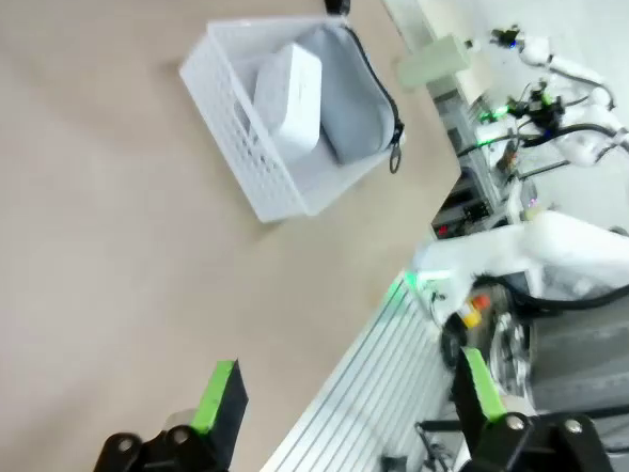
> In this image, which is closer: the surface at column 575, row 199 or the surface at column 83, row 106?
The surface at column 83, row 106 is closer to the camera.
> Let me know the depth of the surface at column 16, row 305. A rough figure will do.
22cm, roughly.
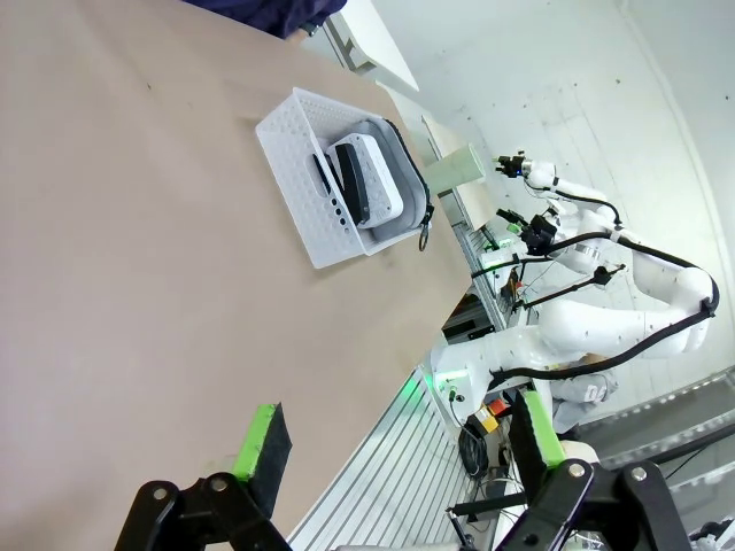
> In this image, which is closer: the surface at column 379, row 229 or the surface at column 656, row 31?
The surface at column 379, row 229 is closer to the camera.
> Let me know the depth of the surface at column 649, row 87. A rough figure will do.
264cm, roughly.
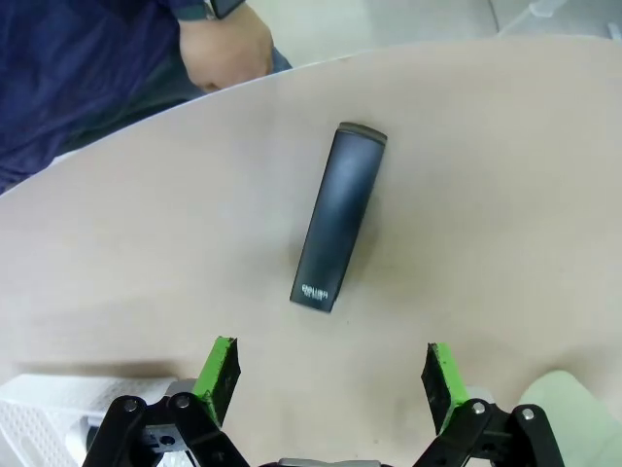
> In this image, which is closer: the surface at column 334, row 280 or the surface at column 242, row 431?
The surface at column 334, row 280 is closer to the camera.
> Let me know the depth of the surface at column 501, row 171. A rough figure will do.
22cm, roughly.
